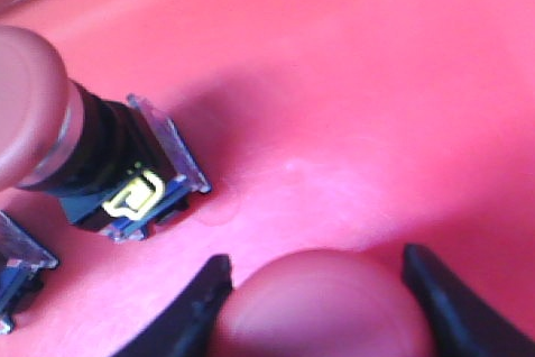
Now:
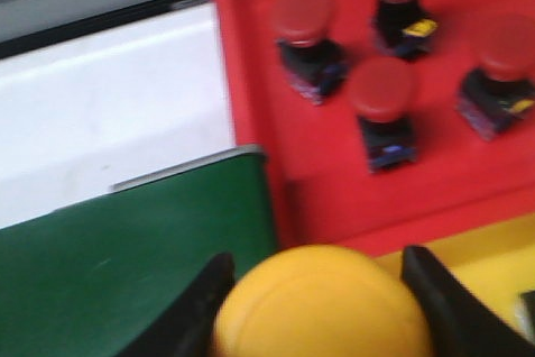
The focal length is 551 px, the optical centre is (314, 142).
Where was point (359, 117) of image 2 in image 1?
out of view
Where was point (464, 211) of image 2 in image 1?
out of view
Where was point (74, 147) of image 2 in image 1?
out of view
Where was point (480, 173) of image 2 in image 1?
out of view
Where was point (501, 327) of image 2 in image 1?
on the gripper
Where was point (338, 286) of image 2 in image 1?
moved
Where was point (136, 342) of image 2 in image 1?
on the gripper
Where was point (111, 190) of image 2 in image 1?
out of view
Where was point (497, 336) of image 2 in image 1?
on the gripper
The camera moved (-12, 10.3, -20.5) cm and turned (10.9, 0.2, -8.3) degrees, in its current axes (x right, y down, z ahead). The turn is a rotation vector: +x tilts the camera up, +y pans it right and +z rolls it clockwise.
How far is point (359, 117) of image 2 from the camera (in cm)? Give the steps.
In image 1: out of view, so can't triangulate
Estimated depth ≈ 32.0 cm
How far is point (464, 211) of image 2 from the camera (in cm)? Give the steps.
In image 1: out of view, so can't triangulate
Estimated depth ≈ 29.5 cm
